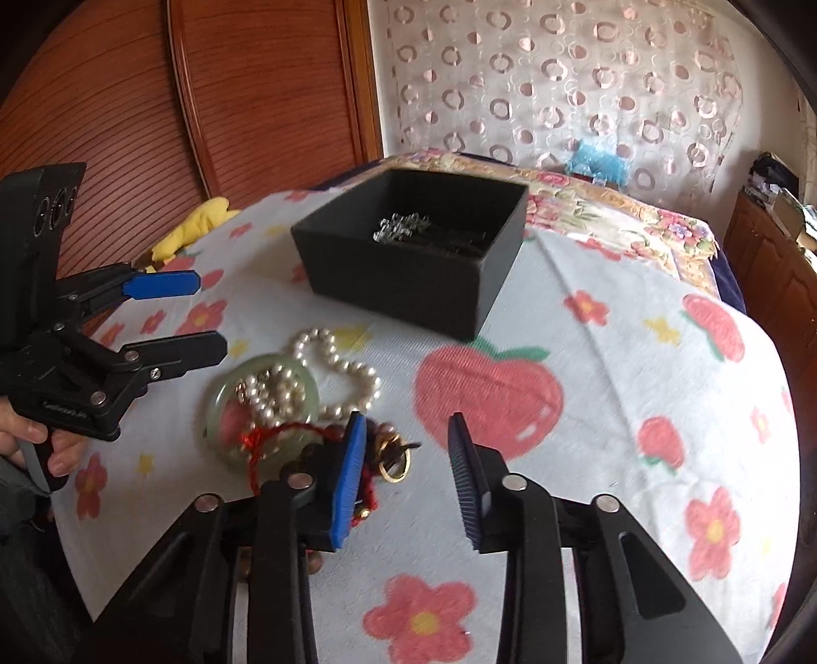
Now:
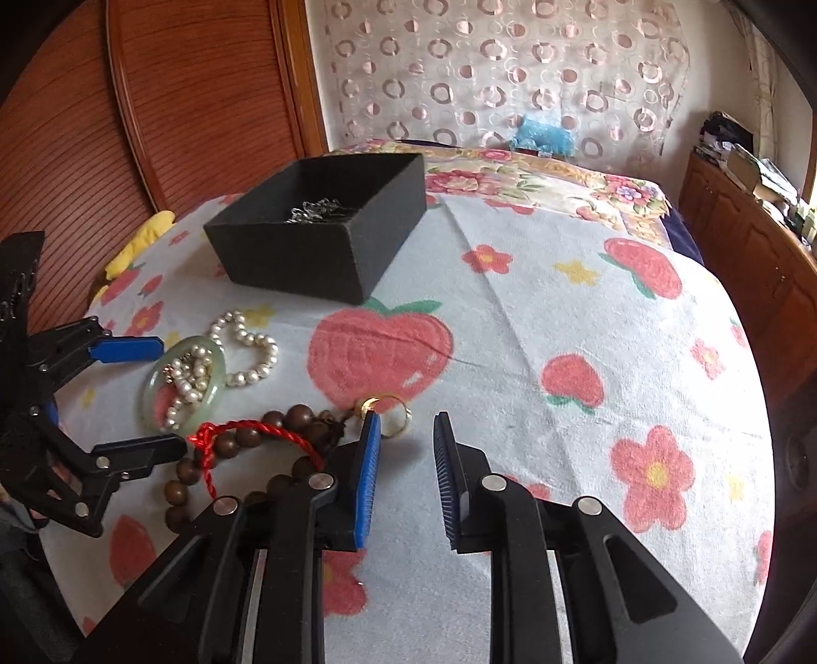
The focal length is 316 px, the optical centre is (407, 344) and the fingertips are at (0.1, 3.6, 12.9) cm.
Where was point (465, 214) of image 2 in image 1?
[560, 253]
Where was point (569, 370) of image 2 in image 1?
[658, 432]
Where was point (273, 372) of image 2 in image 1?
[375, 408]
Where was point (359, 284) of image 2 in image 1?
[474, 324]
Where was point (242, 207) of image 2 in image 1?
[332, 215]
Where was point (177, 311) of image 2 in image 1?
[246, 315]
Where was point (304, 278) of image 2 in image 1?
[412, 305]
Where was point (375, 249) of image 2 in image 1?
[490, 287]
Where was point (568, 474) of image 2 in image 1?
[653, 529]
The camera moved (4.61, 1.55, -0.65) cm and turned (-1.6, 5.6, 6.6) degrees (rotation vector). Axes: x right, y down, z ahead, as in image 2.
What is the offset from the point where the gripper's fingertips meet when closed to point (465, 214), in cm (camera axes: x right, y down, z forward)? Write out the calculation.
Same point in image 1: (560, 253)
Lens distortion: too large to triangulate
Estimated depth: about 25.6 cm
Right of the camera: about 5.2 cm
Down from the camera: about -11.3 cm
Offset = (right, down, depth) - fingertips = (5.2, -11.3, 25.6) - (0.1, 3.6, 12.9) = (5.1, -14.9, 12.7) cm
Is that point where the fingertips would close? no
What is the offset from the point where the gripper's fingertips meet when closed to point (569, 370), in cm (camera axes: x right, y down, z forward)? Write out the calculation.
Same point in image 1: (658, 432)
Lens distortion: too large to triangulate
Estimated depth: about 14.8 cm
Right of the camera: about 8.4 cm
Down from the camera: about 1.4 cm
Offset = (right, down, depth) - fingertips = (8.4, 1.4, 14.8) - (0.1, 3.6, 12.9) = (8.3, -2.2, 1.9) cm
Is that point where the fingertips would close? no
